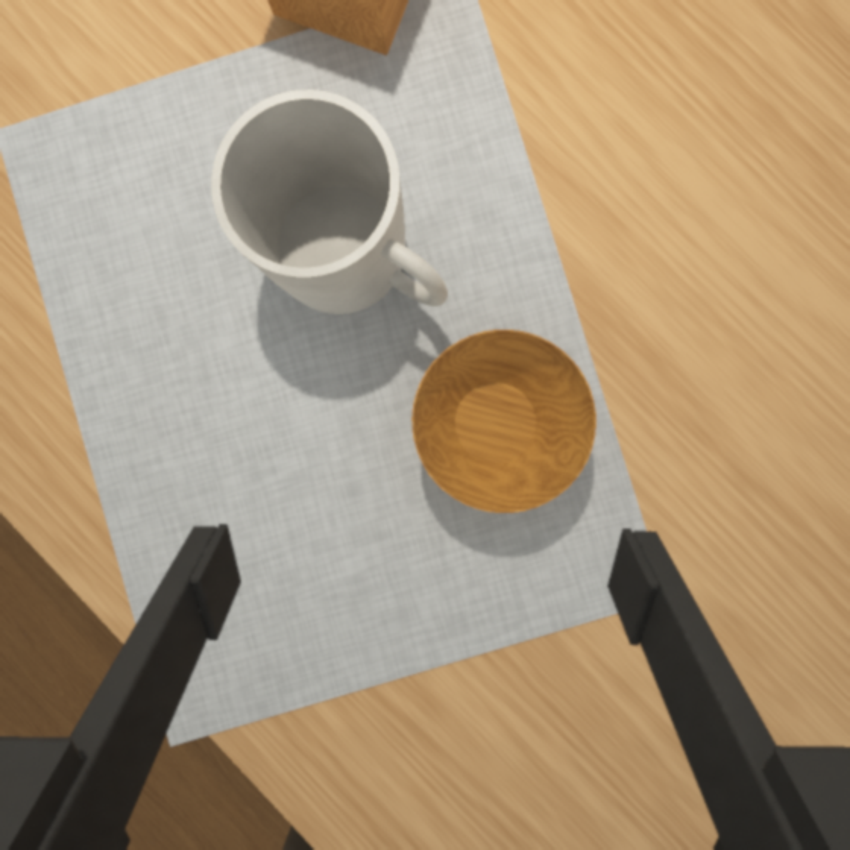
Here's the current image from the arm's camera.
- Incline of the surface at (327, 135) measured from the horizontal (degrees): 89
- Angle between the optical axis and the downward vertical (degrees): 2
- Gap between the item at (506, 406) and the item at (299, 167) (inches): 0.9
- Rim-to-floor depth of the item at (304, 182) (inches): 3.2
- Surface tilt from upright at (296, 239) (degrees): 90
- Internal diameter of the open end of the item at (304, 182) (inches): 3.3
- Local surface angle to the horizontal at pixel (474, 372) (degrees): 52
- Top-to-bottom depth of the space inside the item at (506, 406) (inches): 1.6
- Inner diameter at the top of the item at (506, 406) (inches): 4.0
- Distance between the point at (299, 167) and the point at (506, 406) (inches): 7.5
